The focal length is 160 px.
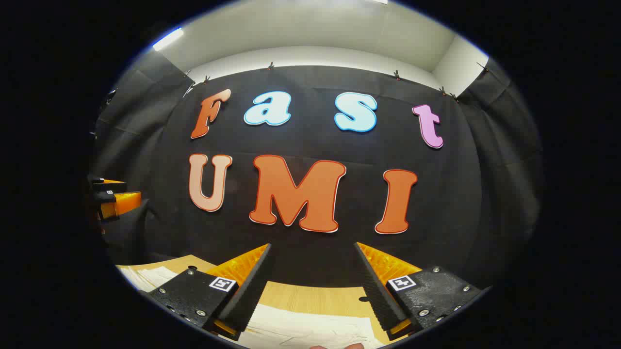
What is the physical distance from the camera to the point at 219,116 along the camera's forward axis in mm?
621

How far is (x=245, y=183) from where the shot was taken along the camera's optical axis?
57.9 cm

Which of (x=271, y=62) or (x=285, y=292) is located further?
(x=271, y=62)

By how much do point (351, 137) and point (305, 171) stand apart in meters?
0.230

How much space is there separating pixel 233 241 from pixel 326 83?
92.5 cm

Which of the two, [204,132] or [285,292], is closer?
[285,292]

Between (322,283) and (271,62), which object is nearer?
(322,283)

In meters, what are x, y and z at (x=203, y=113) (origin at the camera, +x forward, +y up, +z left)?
(0.628, 0.402, 0.594)

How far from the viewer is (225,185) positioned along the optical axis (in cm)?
58.3

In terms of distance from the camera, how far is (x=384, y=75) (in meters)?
0.599

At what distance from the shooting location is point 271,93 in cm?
61.5

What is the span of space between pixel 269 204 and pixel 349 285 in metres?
0.543

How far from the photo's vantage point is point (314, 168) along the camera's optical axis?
1.841 ft

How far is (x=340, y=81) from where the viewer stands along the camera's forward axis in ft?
1.989

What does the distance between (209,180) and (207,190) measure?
0.181ft

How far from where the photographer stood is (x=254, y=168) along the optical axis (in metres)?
0.581

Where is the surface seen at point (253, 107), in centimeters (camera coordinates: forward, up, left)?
(61.2, 36.8, 26.7)

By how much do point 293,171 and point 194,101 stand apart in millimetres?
824

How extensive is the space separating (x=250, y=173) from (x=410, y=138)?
2.262 ft

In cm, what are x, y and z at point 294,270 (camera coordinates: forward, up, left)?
(54.2, -43.9, 7.2)

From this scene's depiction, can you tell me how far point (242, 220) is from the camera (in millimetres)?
568
